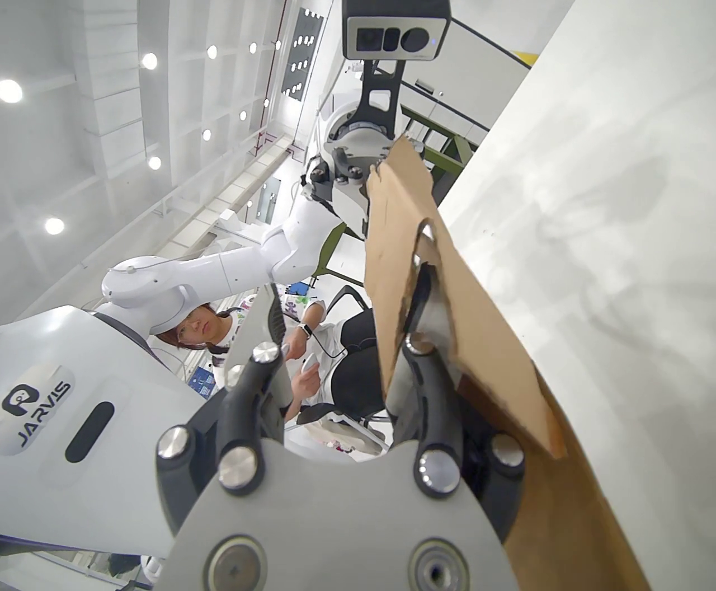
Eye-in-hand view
Pixel x=540, y=227 lies at roughly 11.1 inches from the camera.
Comparing pixel x=433, y=156 with pixel x=573, y=89, the nearer to the camera is pixel x=573, y=89.
As far as I can tell, pixel x=176, y=122 is 163.6 inches from the camera.
